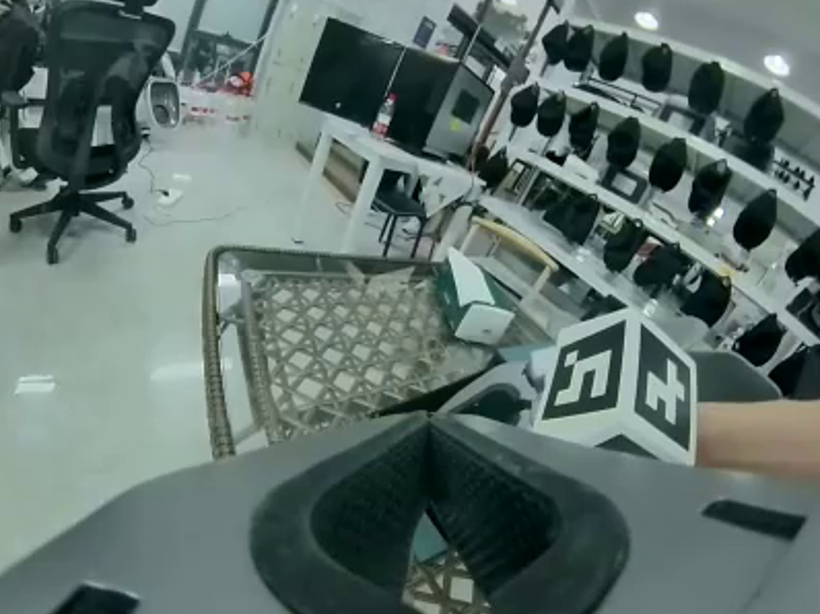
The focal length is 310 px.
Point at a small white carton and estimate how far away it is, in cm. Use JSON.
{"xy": [476, 301], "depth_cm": 48.1}
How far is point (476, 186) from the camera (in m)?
1.72
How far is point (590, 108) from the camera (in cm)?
133.4
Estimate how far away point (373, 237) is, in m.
2.26
